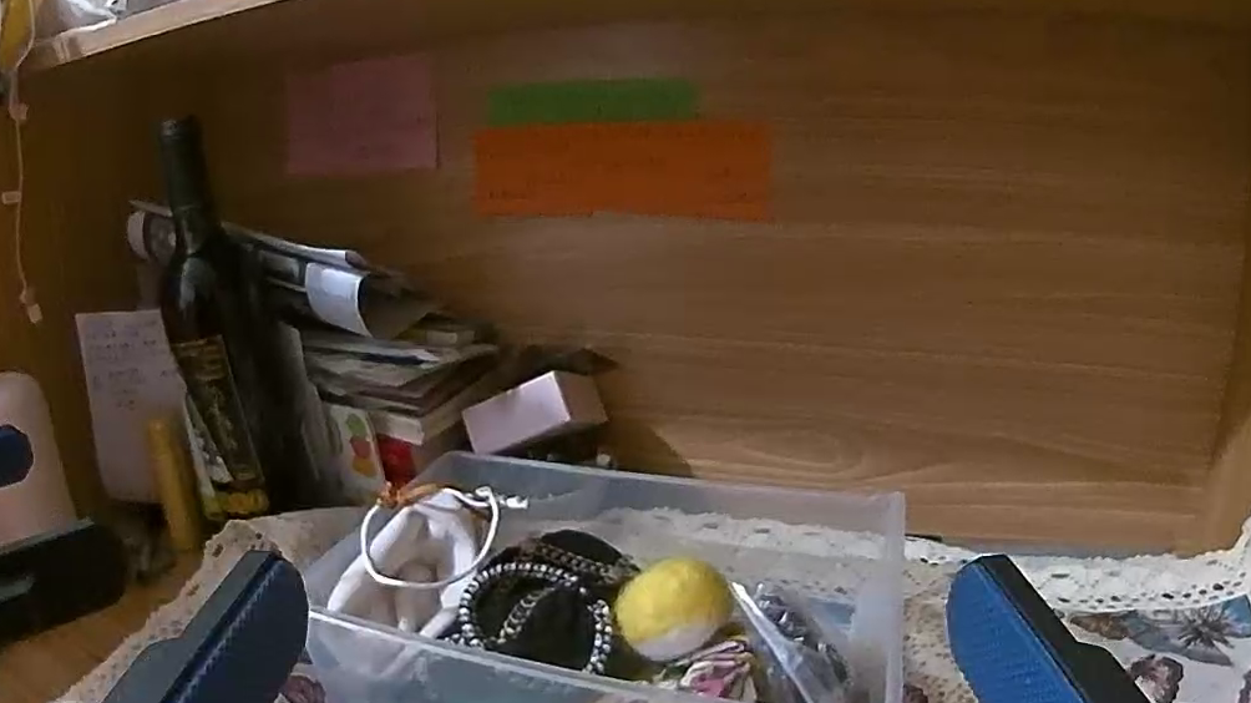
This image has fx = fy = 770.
A caption banner slides in from one edge of the photo. From which edge, bottom or top, must it come to cover the dark wine bottle at <208, 323> before the white drawstring pouch at <414, 560>?
Top.

If x increases rightward in the image, is the image x of the dark wine bottle at <208, 323> minus the image x of the yellow-and-white soft ball at <675, 606> negative or positive?
Negative.

To list the white drawstring pouch at <414, 560> ahead of the yellow-and-white soft ball at <675, 606> when naming things across the image from one edge to the other, which edge, left or right, do you begin at?
Left.

If the camera swivels sideways, in which direction, right or left, does the white drawstring pouch at <414, 560> get centred before it is lost?
Left.

